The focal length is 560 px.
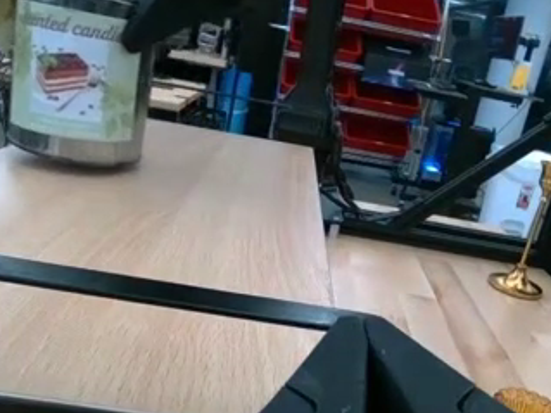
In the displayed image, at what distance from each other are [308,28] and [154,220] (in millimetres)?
456

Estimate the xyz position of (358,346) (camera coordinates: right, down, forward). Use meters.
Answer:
(0.013, 0.022, 0.087)

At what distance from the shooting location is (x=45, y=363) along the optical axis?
15.4 cm

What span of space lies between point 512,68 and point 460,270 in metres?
4.644

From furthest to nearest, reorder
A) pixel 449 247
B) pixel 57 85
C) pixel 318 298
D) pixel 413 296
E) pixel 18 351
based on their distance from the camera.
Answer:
pixel 449 247 > pixel 413 296 > pixel 57 85 > pixel 318 298 > pixel 18 351

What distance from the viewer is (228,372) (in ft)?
0.523

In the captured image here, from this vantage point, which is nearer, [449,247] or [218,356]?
[218,356]

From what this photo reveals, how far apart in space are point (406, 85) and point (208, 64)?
2047mm

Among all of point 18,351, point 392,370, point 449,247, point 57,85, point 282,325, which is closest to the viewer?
point 392,370

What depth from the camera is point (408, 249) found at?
76.2 cm

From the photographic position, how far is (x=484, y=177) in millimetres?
750

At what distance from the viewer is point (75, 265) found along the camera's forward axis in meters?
0.217

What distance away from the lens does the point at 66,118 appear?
29.6cm

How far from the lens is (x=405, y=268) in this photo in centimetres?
69.0

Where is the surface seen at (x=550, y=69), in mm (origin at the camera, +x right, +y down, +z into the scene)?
(2348, -1165, 4709)

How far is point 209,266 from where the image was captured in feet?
0.762

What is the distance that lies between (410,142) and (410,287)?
4.805 meters

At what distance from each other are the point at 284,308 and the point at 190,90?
2711 millimetres

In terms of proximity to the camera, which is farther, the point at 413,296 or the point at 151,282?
the point at 413,296

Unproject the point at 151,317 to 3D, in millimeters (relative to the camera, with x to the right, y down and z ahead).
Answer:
(-41, 37, 185)

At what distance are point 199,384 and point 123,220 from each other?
13.5cm

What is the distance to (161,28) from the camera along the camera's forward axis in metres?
0.311

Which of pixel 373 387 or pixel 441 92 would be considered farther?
pixel 441 92
